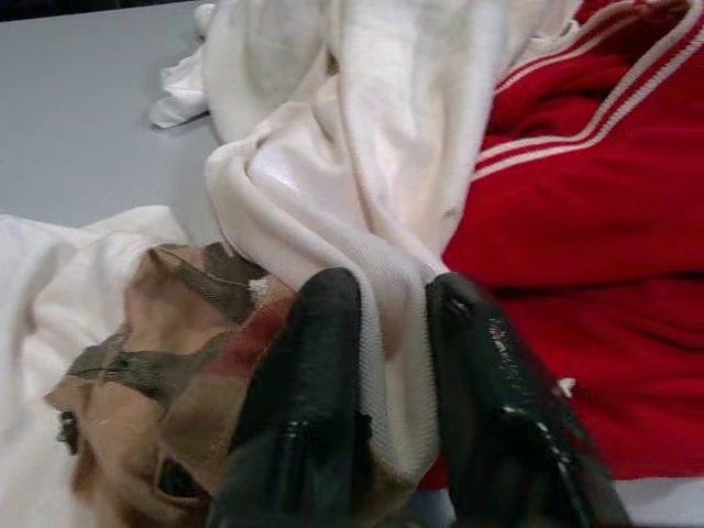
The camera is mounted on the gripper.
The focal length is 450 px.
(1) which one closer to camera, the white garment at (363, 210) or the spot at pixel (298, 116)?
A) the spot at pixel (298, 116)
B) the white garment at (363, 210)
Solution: B) the white garment at (363, 210)
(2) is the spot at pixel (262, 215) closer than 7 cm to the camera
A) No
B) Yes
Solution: A) No
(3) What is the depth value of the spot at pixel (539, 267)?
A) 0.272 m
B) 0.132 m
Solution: B) 0.132 m
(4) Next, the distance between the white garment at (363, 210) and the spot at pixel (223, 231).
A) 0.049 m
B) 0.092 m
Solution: A) 0.049 m
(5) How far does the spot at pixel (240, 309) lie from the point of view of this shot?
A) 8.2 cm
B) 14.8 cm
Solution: B) 14.8 cm
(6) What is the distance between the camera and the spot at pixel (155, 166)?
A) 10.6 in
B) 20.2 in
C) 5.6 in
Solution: A) 10.6 in
